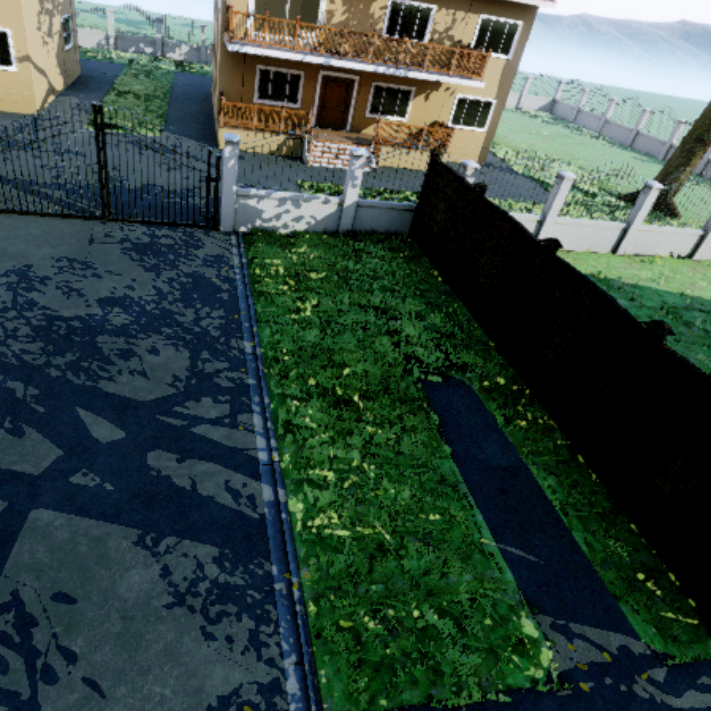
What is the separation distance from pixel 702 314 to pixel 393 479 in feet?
38.7

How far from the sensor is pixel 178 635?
532 centimetres

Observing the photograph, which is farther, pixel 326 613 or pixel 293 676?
pixel 326 613

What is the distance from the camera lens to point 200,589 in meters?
5.78

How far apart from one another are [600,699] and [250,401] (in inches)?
237

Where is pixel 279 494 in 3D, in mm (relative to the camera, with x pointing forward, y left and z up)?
(7089, 1101, -1976)

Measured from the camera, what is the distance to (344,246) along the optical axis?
14291 millimetres

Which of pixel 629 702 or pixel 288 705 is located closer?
pixel 288 705

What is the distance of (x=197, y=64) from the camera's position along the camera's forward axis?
116 ft

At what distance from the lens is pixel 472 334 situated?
11649mm

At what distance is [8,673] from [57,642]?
474 mm

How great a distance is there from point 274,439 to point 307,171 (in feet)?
47.9

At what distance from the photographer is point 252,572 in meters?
6.12

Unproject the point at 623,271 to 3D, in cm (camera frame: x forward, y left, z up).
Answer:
(1665, -817, 259)

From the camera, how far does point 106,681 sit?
190 inches

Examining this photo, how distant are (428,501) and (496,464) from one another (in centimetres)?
154

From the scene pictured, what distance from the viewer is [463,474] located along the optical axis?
8.10m

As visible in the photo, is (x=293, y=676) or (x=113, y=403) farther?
(x=113, y=403)

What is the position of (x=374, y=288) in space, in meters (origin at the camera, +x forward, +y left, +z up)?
(12.51, -0.41, 1.62)

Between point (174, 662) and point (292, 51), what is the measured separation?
64.0 ft

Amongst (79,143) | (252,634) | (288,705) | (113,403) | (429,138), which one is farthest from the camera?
(429,138)

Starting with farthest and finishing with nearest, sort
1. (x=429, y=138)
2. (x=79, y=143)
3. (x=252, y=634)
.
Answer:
(x=429, y=138), (x=79, y=143), (x=252, y=634)

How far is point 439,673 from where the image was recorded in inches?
222
